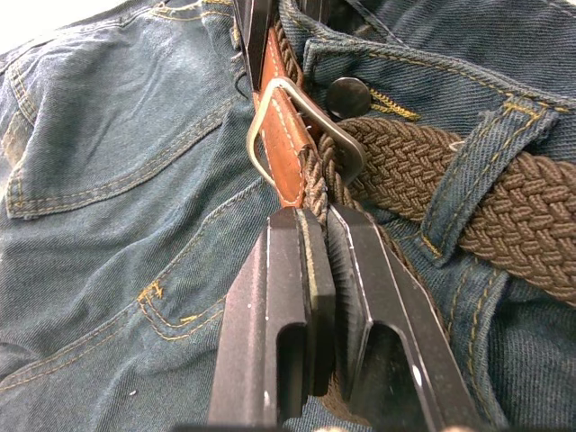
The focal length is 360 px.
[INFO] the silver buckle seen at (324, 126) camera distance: 98 mm
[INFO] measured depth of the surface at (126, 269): 168 mm
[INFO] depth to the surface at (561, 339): 86 mm
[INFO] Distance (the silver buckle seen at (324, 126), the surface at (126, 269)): 123 mm
